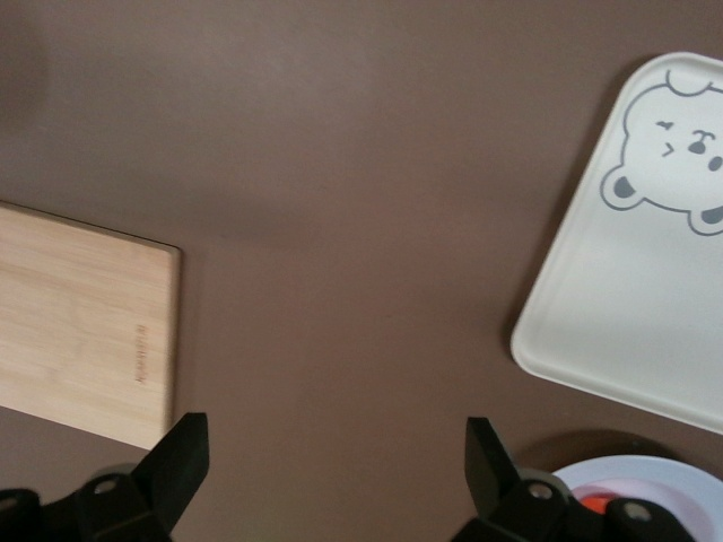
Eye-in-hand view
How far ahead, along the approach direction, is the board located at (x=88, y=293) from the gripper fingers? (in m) 0.265
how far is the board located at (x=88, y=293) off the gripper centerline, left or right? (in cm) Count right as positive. -26.2
